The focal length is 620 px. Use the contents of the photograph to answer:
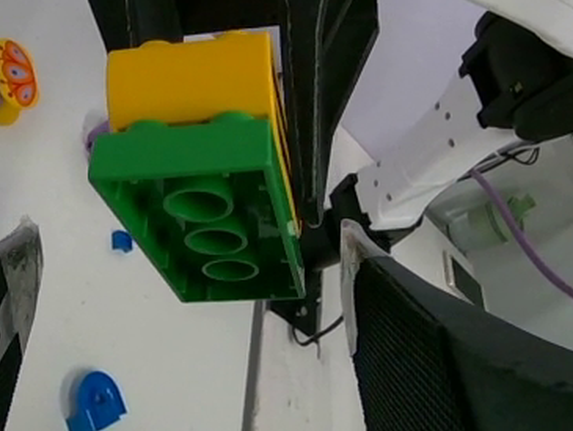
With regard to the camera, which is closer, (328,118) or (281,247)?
(281,247)

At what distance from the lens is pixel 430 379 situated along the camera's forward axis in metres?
0.092

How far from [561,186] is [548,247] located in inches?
5.86

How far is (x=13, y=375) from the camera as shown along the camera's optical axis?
0.420 feet

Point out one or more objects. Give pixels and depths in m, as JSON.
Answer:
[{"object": "green lego", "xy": [206, 206], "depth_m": 0.119}]

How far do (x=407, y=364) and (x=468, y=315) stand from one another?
0.48 inches

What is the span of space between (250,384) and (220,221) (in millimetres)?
515

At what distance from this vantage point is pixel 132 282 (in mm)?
527

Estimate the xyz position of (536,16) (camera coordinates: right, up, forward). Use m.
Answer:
(0.142, 0.114, 0.362)

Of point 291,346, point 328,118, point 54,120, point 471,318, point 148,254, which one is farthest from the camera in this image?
point 291,346

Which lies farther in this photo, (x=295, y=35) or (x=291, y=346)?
(x=291, y=346)

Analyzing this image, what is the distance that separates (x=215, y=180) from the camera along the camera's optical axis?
111mm

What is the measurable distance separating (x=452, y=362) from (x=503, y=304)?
125.8 cm

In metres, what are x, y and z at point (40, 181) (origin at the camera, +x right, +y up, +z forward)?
(-0.201, 0.027, 0.482)

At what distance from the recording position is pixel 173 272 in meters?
0.140

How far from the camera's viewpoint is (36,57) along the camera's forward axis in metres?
0.527

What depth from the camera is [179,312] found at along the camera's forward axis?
1.843 feet

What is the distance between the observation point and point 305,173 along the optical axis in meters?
0.142
